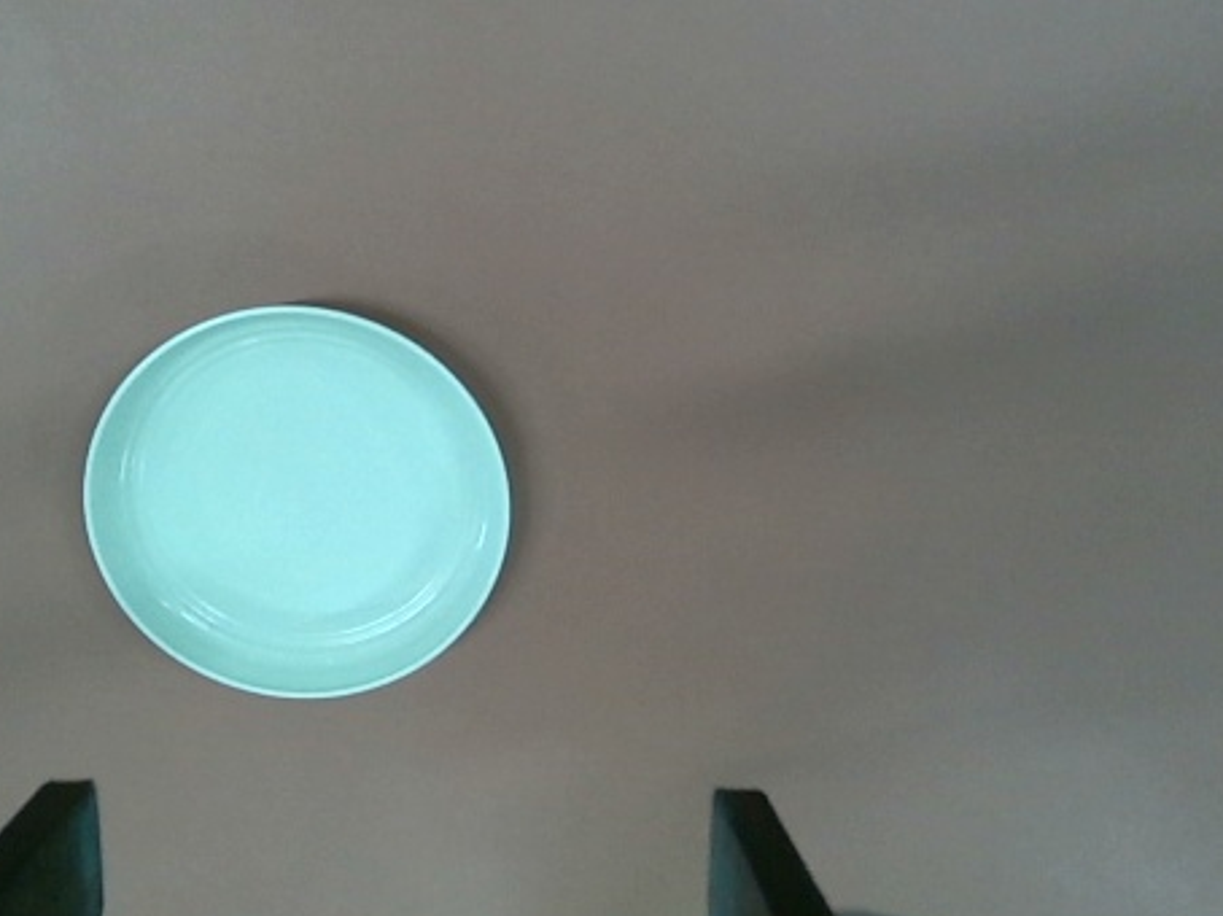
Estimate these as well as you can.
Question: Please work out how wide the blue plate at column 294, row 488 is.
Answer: 197 mm

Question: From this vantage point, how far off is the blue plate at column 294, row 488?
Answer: 502 mm

